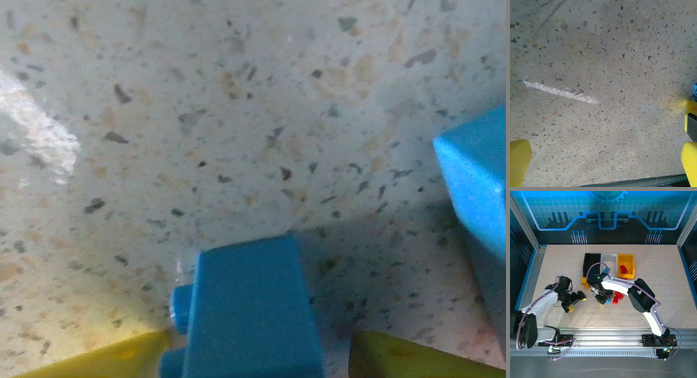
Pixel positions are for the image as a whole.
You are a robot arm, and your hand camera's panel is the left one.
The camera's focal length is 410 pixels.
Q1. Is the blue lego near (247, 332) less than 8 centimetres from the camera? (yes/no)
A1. yes

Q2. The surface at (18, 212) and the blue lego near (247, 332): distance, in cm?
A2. roughly 4.8 centimetres

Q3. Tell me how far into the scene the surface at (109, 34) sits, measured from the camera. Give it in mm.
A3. 62 millimetres, roughly.

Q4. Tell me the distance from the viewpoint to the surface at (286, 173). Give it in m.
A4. About 0.075 metres from the camera.

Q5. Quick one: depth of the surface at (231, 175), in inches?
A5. Looks like 2.9 inches.

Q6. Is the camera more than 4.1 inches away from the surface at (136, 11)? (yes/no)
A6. no

